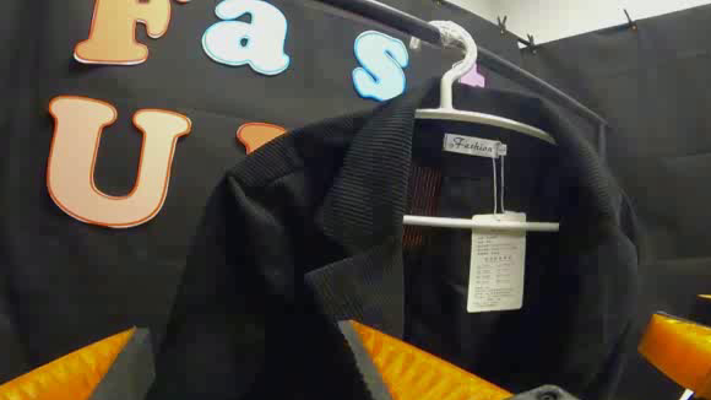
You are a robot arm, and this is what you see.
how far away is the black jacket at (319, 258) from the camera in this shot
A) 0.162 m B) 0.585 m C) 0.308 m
C
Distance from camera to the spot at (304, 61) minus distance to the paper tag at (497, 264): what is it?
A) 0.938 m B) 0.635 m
B
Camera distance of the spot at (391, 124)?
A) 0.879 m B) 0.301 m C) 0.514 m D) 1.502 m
B
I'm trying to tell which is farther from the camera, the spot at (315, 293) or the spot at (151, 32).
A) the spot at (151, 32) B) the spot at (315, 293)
A
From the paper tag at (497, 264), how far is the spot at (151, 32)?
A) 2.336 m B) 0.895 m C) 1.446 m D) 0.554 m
B
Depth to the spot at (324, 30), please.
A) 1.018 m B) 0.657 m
A
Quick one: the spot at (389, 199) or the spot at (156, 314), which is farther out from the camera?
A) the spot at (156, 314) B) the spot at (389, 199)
A
